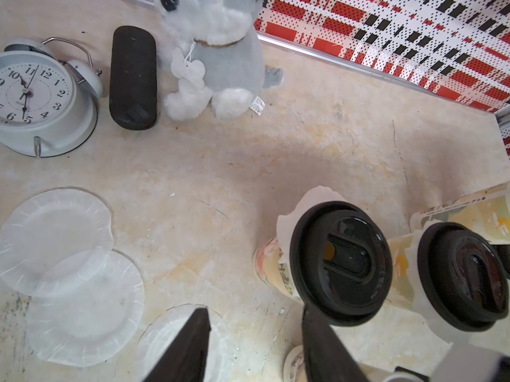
Is the cup at (448, 284) leftward or rightward of the gripper? From what I can see, right.
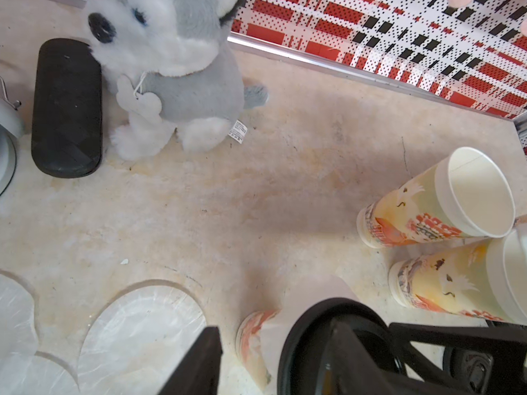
Is the cup at (440, 202) leftward or rightward of the gripper? From what I can see, right.
